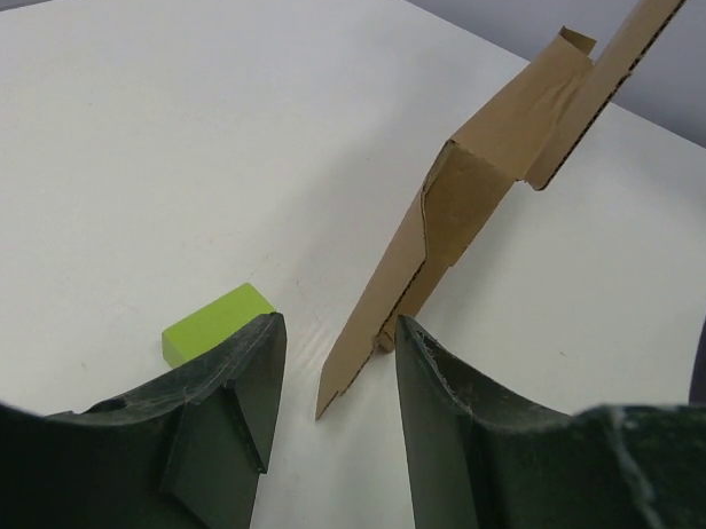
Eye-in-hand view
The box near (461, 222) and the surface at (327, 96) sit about twenty-nine centimetres from each other.
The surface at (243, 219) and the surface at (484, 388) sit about twenty-four centimetres from each other.
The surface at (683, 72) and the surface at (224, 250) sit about sixty-six centimetres from each other.
